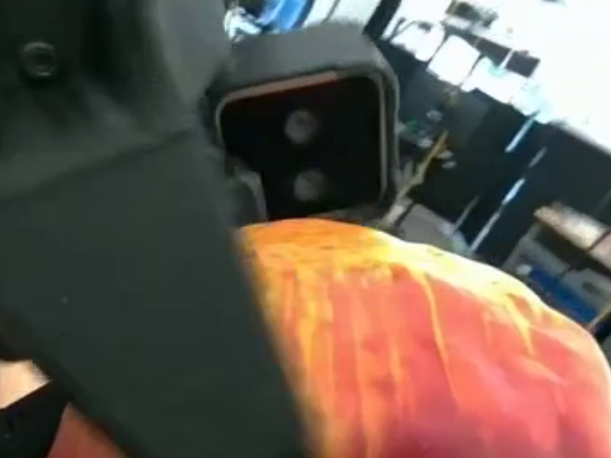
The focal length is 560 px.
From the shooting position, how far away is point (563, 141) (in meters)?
3.670

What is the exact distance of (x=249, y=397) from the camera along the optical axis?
0.061 m

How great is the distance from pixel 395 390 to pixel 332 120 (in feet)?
0.373

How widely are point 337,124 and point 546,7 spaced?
434.9 cm

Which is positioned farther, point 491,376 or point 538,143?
point 538,143

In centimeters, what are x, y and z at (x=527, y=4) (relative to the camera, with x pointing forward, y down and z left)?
(399.9, -153.7, -151.9)

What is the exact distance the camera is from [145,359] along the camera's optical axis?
0.067 metres

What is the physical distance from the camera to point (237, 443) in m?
0.059

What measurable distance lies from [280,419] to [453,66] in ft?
14.588

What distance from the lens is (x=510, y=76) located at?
4.019 m

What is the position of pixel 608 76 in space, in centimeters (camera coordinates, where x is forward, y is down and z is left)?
(374.5, -97.6, -194.4)

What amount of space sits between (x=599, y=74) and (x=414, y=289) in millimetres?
4268

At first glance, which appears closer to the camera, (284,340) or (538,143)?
(284,340)

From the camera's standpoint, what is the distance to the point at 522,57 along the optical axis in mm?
3990

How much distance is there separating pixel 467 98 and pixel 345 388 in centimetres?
407.7

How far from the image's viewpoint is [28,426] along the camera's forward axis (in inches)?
2.66

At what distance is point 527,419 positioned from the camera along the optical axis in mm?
61

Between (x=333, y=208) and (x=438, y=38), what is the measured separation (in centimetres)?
440.3

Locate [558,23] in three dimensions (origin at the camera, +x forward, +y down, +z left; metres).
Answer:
(3.896, -1.370, -1.686)

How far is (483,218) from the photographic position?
3.940m

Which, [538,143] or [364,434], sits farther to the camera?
[538,143]
